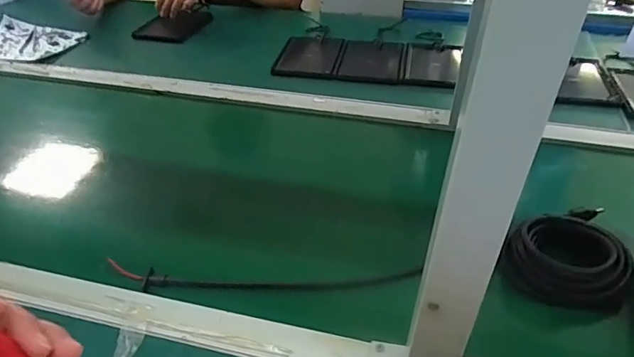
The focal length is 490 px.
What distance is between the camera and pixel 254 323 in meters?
0.47

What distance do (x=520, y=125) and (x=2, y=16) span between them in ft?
4.27

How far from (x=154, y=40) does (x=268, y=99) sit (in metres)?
0.38

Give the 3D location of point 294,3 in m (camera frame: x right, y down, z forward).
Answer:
(-0.058, -0.450, 1.263)

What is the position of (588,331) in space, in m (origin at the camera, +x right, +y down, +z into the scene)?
(0.296, 0.167, 0.533)

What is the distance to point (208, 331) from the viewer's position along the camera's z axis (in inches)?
18.62

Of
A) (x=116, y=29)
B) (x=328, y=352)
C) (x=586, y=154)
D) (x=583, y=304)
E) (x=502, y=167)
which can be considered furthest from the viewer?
(x=116, y=29)

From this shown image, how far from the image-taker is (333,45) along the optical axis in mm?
991

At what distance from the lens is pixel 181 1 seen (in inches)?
41.99

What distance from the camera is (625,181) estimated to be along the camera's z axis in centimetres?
91.9

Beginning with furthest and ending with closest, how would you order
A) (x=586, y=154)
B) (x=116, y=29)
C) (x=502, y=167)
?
(x=116, y=29) → (x=586, y=154) → (x=502, y=167)

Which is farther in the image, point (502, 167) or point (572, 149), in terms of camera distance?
point (572, 149)

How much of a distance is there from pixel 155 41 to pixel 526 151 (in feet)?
3.13

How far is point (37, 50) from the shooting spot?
3.351 feet

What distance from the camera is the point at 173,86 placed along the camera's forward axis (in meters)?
0.86

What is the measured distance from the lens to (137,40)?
3.427 ft

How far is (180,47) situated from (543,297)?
2.766ft

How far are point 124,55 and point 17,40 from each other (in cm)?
28.3

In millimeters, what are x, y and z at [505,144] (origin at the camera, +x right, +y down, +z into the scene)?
(100, -18, 261)

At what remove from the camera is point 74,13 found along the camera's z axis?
1173mm

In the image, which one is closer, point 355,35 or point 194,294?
point 194,294

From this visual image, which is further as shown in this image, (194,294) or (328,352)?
(194,294)

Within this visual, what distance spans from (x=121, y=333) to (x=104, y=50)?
0.73 meters
